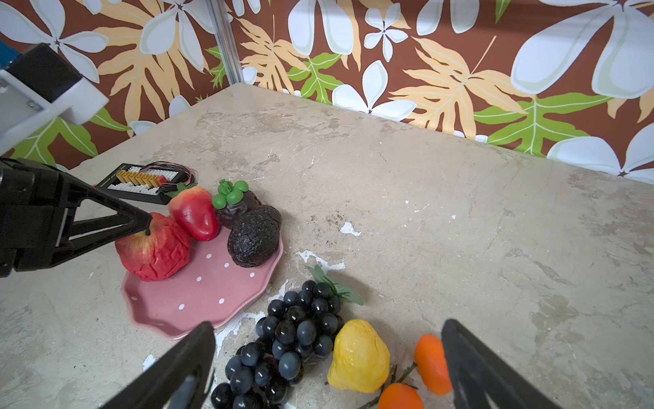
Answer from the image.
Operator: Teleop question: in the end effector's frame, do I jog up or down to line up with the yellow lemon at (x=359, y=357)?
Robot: It's down in the gripper's frame.
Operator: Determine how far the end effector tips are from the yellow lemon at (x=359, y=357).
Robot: The yellow lemon at (x=359, y=357) is 5.0 in away.
